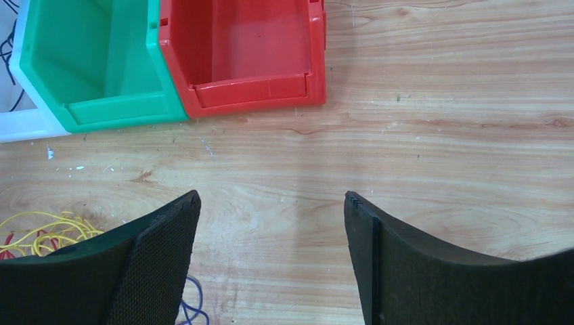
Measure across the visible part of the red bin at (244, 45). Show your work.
Real span ≈ 12.0 cm
Opposite edges: (165, 58), (323, 58)
Span in the image = 323 - 165 = 158 px
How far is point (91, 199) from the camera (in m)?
0.285
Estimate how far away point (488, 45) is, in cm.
25.4
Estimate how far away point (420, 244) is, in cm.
8.1
